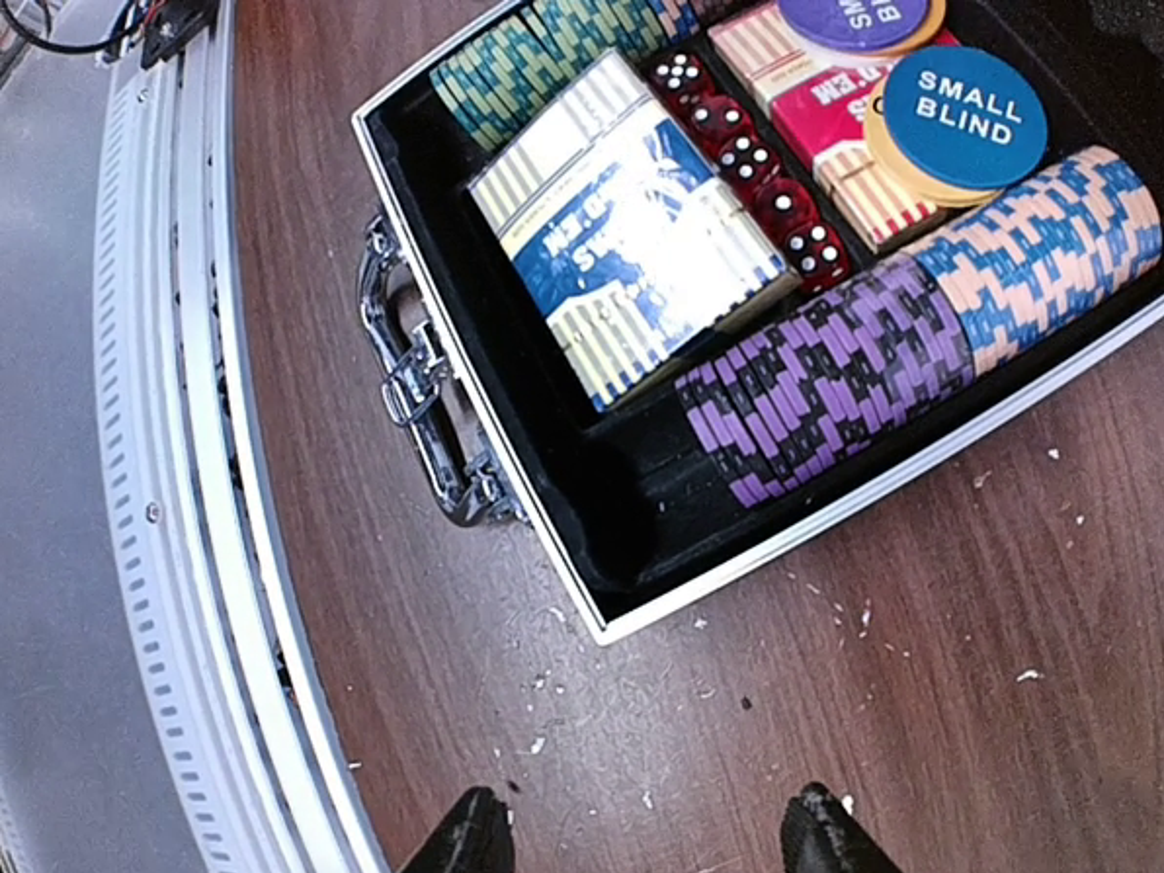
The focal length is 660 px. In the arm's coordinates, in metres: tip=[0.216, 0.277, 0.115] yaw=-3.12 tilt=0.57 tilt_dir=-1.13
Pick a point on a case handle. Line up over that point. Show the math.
Case handle: at (471, 489)
Going straight down, the gripper lands at: (731, 676)
Error right in the picture ≈ -0.078 m
Error up in the picture ≈ 0.059 m
Picture right, in the arm's axes = (cos(yaw), sin(yaw)) = (cos(-3.12), sin(-3.12)) = (-1.000, -0.022)
Picture up, in the arm's axes = (-sin(yaw), cos(yaw)) = (0.022, -1.000)
Move = error right * picture right + error up * picture up = -0.078 * (-1.000, -0.022) + 0.059 * (0.022, -1.000) = (0.079, -0.057) m
Target = tip + move = (0.216, 0.277) + (0.079, -0.057) = (0.295, 0.220) m
Length of the move = sqrt(0.079^2 + (-0.057)^2) = 0.097 m
Lined up already (within 0.02 m)? 0.097 >= 0.02, so no
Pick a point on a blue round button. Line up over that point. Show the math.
Blue round button: at (965, 116)
Going straight down, the gripper lands at: (731, 676)
Error right in the picture ≈ 0.078 m
Error up in the picture ≈ 0.153 m
Picture right, in the arm's axes = (cos(yaw), sin(yaw)) = (cos(-3.12), sin(-3.12)) = (-1.000, -0.022)
Picture up, in the arm's axes = (-sin(yaw), cos(yaw)) = (0.022, -1.000)
Move = error right * picture right + error up * picture up = 0.078 * (-1.000, -0.022) + 0.153 * (0.022, -1.000) = (-0.075, -0.155) m
Target = tip + move = (0.216, 0.277) + (-0.075, -0.155) = (0.141, 0.122) m
Length of the move = sqrt((-0.075)^2 + (-0.155)^2) = 0.172 m
Lined up already (within 0.02 m)? 0.172 >= 0.02, so no
